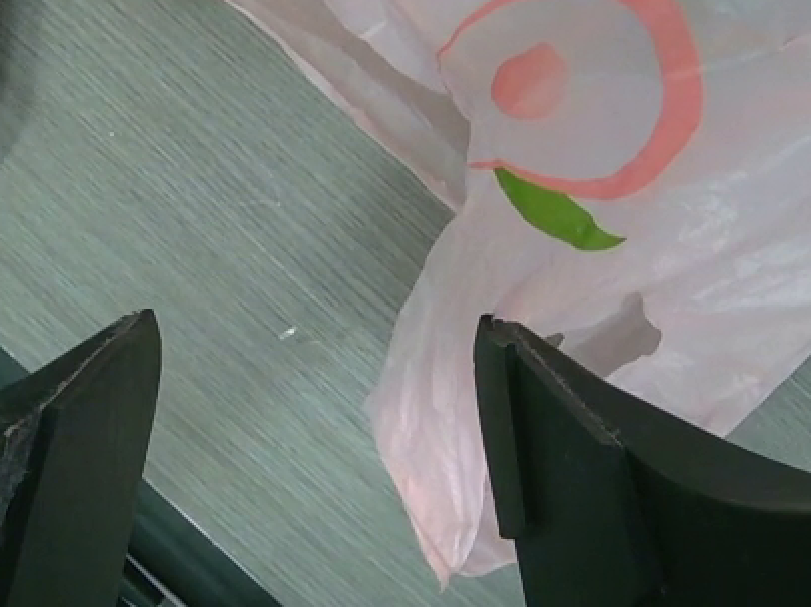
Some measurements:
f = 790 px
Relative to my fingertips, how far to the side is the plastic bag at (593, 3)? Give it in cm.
Just about 6.3 centimetres right.
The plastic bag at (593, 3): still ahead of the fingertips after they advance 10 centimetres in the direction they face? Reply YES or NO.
NO
